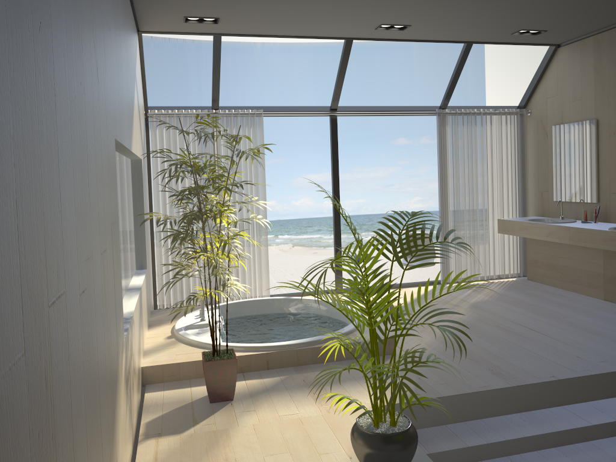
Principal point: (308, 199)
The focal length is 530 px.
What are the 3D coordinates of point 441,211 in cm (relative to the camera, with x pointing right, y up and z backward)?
(159, -15, -634)

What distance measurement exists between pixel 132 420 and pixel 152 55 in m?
13.8

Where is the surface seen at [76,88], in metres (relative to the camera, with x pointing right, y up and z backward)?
(-0.67, 0.32, -1.54)

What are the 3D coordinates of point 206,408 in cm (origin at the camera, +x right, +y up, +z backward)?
(-60, -124, -314)

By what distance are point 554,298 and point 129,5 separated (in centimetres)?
488

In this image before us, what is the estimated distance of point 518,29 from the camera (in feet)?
17.5

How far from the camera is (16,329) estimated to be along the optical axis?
879 mm

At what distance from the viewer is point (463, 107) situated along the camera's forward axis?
256 inches

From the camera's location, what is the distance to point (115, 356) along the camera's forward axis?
2.17 meters

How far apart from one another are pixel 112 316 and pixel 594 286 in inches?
199

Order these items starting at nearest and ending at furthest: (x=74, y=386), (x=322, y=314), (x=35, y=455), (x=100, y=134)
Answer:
(x=35, y=455)
(x=74, y=386)
(x=100, y=134)
(x=322, y=314)

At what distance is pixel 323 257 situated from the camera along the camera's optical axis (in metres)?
16.6

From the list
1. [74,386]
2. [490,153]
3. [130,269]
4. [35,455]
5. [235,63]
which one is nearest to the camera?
[35,455]

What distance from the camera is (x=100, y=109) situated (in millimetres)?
2046

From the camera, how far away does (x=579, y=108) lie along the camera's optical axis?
19.0 ft

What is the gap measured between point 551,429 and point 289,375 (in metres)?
1.63

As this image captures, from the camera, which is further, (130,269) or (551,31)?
(551,31)

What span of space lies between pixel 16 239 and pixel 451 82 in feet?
19.1

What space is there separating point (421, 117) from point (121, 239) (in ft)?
47.4

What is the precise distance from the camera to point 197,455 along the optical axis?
261 cm

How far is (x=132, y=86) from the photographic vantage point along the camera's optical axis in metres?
3.91

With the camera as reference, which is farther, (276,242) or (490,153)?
(276,242)

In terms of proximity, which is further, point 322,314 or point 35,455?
point 322,314
